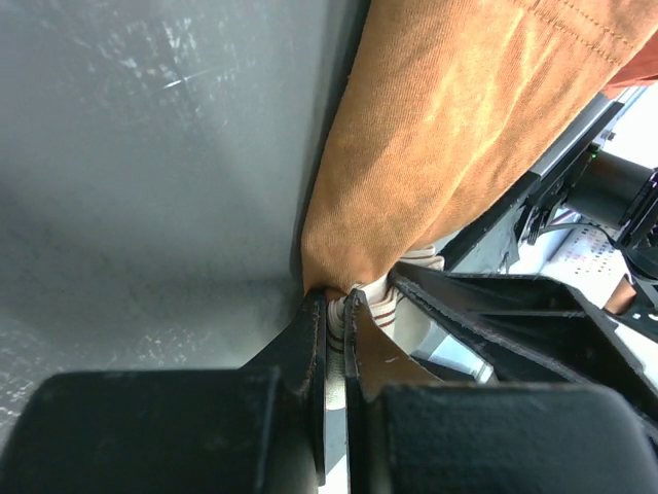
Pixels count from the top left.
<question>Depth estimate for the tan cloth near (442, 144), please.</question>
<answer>11.2 cm.</answer>
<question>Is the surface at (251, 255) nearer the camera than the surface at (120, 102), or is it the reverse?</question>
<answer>The surface at (120, 102).</answer>
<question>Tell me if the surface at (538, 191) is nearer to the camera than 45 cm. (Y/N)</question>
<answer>Y.</answer>
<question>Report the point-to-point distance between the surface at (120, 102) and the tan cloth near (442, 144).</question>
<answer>8.0 cm.</answer>
